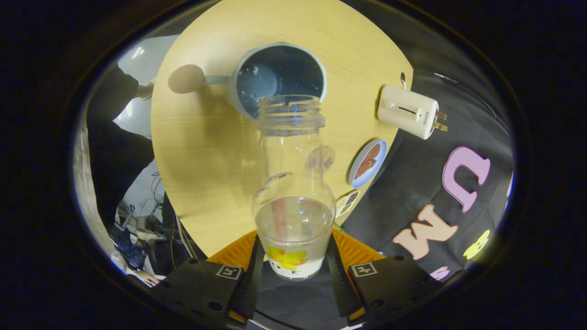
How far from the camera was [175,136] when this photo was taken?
0.512 feet

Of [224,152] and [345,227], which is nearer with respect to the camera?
[224,152]

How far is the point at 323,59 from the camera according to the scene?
0.638 feet

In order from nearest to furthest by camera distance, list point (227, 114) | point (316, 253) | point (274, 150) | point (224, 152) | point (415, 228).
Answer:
point (274, 150), point (316, 253), point (227, 114), point (224, 152), point (415, 228)

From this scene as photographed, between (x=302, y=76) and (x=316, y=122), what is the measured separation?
0.10m

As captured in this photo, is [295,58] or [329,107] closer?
[295,58]

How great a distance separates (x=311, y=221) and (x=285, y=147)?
0.177ft

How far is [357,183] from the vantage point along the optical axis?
495mm

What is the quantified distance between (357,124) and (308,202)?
338mm

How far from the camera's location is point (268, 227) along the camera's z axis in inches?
3.60

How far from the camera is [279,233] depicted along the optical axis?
89 mm

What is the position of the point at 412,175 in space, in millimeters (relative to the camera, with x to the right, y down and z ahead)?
(603, 29, 609)

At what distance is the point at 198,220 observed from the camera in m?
0.26

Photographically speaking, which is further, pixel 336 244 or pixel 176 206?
pixel 176 206

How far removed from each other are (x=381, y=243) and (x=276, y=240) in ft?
2.97

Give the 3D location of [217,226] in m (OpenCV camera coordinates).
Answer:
(-0.187, 0.152, 0.298)

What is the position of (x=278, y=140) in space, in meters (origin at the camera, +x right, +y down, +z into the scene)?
(-0.010, -0.019, 0.079)

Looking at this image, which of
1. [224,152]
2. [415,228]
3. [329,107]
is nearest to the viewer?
[224,152]

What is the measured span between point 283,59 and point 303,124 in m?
0.12

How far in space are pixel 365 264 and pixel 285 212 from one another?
0.207ft

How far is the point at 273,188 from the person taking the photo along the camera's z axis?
89 mm

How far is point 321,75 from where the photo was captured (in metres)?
0.11

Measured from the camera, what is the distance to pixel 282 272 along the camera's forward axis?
0.11 m
